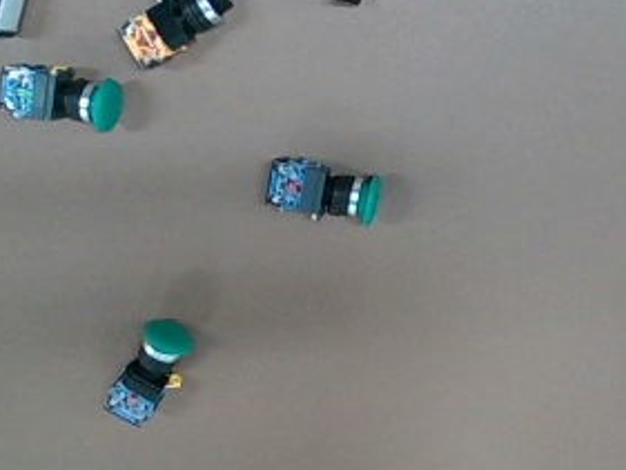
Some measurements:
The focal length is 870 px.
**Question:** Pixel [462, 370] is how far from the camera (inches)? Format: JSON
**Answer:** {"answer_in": 26.2}

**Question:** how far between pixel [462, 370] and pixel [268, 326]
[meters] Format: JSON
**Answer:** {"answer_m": 0.154}

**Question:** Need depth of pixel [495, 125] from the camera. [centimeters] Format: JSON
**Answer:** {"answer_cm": 61.5}

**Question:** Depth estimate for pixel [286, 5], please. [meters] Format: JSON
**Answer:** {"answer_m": 0.615}

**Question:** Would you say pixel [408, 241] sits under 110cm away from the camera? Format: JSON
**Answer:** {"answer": true}

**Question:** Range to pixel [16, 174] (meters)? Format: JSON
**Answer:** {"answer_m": 0.675}

